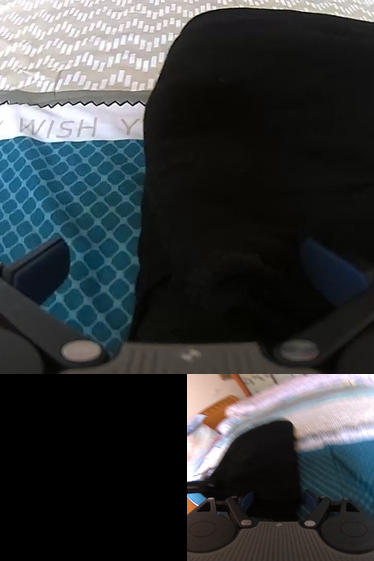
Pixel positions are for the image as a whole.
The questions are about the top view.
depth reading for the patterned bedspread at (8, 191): 24 centimeters
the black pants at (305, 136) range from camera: 18 centimeters
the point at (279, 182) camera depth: 17 centimeters
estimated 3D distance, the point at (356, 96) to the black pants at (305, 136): 4 centimeters
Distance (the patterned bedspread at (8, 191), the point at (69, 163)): 5 centimeters
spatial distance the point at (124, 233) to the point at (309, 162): 11 centimeters
